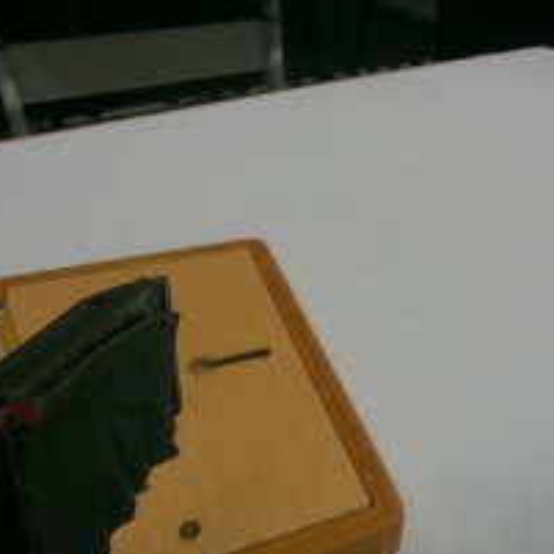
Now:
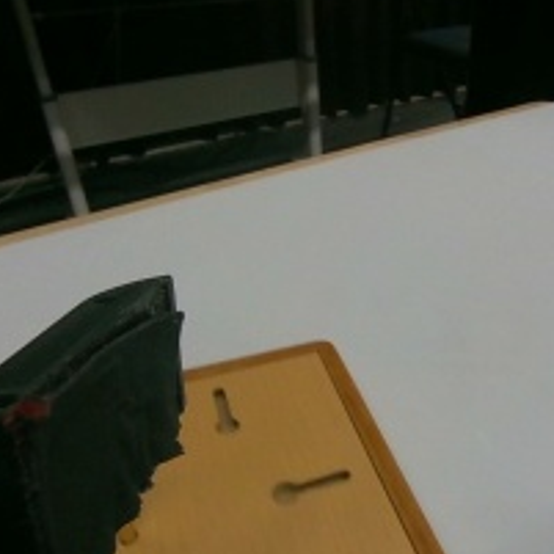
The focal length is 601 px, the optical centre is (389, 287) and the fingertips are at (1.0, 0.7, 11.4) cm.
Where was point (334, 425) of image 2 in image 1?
[258, 310]
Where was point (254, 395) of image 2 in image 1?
[179, 283]
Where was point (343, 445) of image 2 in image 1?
[265, 326]
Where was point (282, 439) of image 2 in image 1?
[203, 320]
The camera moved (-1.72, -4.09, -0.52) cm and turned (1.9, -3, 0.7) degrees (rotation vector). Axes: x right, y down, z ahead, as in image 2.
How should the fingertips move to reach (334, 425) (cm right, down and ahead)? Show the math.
Match in image 1: (258, 310)
Lens distortion: small
Without the rotation = (258, 310) rotated by (-1.9, 3, -0.7) degrees = (291, 331)
Parallax in y = 331 - 425 = -94 px
Pixels from centre = 331 - 287 = 44 px
Depth = (focal length * move down - pixels from centre * move ahead) / parallax = (601 * (-4.09) - 44 * (-0.52)) / (-94) = (-2458.09 - (-22.88)) / (-94) = -2435.21 / (-94) = 25.9 cm
Right of the camera = (x - centre x) * depth / focal length = (334 - 389) * 25.9 / 601 = -2.4 cm
Down from the camera = (y - centre y) * depth / focal length = (425 - 287) * 25.9 / 601 = 5.9 cm
From the fingertips = (right, down, depth) - fingertips = (-2.4, 5.9, 25.9) - (1.0, 0.7, 11.4) = (-3.4, 5.2, 14.5) cm
If I closed now, would that point be between the fingertips? no
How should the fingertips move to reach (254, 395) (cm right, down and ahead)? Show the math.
Match in image 1: (179, 283)
Lens distortion: small
Without the rotation = (179, 283) rotated by (-1.9, 3, -0.7) degrees = (214, 305)
Parallax in y = 305 - 395 = -90 px
Pixels from centre = 305 - 287 = 18 px
Depth = (focal length * move down - pixels from centre * move ahead) / parallax = (601 * (-4.09) - 18 * (-0.52)) / (-90) = (-2458.09 - (-9.36)) / (-90) = -2448.73 / (-90) = 27.2 cm
Right of the camera = (x - centre x) * depth / focal length = (254 - 389) * 27.2 / 601 = -6.1 cm
Down from the camera = (y - centre y) * depth / focal length = (395 - 287) * 27.2 / 601 = 4.9 cm
From the fingertips = (right, down, depth) - fingertips = (-6.1, 4.9, 27.2) - (1.0, 0.7, 11.4) = (-7.1, 4.2, 15.8) cm
If I closed now, would that point be between the fingertips? no
